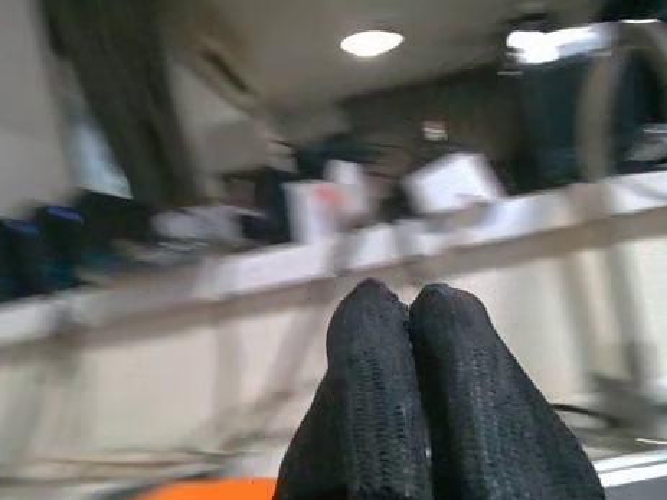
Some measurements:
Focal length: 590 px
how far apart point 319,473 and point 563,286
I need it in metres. approximately 0.551 metres
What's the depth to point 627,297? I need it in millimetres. approximately 495 millimetres
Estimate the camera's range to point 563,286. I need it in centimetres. approximately 56.4 centimetres
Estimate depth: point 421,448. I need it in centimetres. approximately 6.3 centimetres
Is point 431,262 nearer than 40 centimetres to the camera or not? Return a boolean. false
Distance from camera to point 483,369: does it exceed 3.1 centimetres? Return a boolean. true
